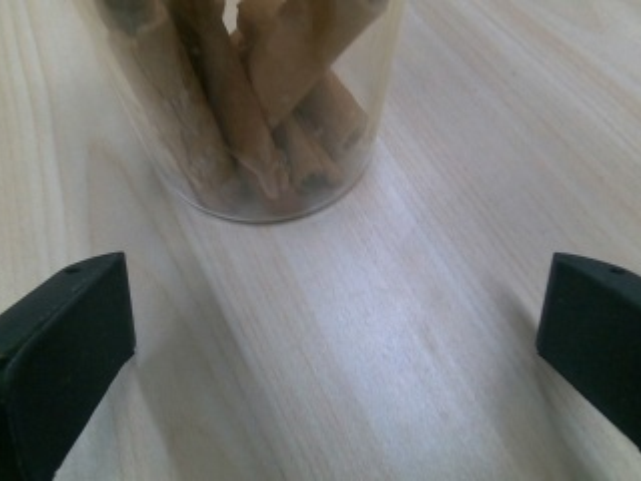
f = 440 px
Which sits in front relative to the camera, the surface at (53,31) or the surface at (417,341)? the surface at (417,341)
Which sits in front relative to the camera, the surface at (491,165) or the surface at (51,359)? the surface at (51,359)
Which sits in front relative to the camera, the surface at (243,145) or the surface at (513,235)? the surface at (243,145)
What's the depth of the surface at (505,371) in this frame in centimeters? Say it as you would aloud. ten centimetres
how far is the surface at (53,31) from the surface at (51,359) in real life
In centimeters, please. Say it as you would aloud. fourteen centimetres
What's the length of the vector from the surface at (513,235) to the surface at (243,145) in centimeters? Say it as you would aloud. seven centimetres
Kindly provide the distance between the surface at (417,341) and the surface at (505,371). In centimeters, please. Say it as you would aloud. two centimetres
